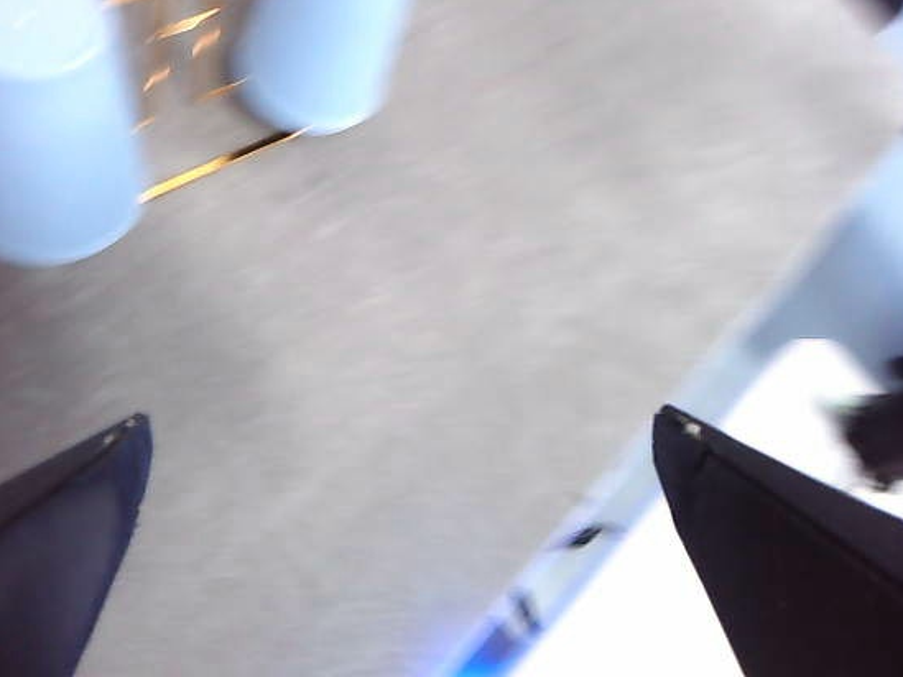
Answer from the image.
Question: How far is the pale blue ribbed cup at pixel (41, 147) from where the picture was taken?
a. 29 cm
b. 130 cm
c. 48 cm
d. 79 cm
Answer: a.

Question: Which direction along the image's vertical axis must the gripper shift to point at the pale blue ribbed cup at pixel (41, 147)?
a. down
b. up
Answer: b.

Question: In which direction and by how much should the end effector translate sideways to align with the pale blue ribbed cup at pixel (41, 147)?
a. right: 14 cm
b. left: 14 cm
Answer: b.

